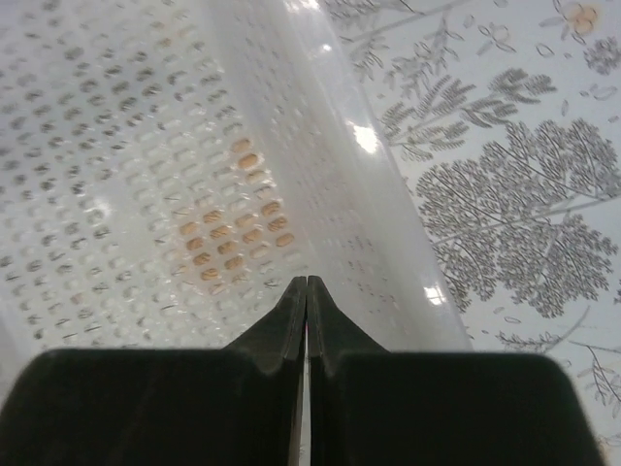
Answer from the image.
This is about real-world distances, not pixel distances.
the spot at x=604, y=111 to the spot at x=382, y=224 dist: 5.1 inches
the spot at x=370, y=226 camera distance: 8.1 inches
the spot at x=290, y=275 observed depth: 8.6 inches
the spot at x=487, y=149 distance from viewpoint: 8.0 inches
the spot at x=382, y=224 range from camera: 8.1 inches
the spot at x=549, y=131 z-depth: 7.9 inches
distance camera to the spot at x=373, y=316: 8.5 inches
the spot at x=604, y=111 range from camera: 7.8 inches
